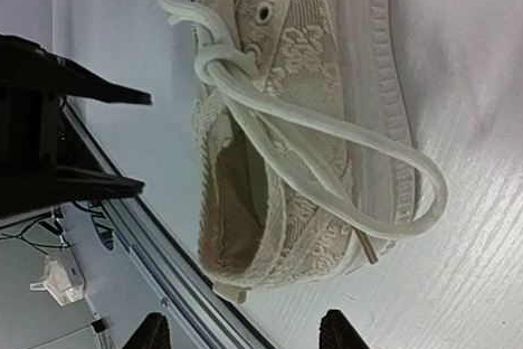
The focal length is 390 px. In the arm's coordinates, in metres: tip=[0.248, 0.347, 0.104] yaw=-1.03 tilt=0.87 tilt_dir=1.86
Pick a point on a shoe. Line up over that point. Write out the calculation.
Shoe: pixel (310, 190)
Where the gripper would land: (366, 249)
Offset right in the picture ≈ -0.013 m
Offset up in the picture ≈ 0.025 m
Picture right, in the arm's axes = (cos(yaw), sin(yaw)) = (cos(-1.03), sin(-1.03)) = (0.515, -0.857)
Picture up, in the arm's axes = (-sin(yaw), cos(yaw)) = (0.857, 0.515)
Move = offset right × picture right + offset up × picture up = -0.013 × (0.515, -0.857) + 0.025 × (0.857, 0.515) = (0.015, 0.024) m
New position = tip + move = (0.248, 0.347) + (0.015, 0.024) = (0.263, 0.371) m
Distance to move = √(0.015² + 0.024²) = 0.028 m
Lined up before moving (within 0.02 m)? 0.028 ≥ 0.02, so no
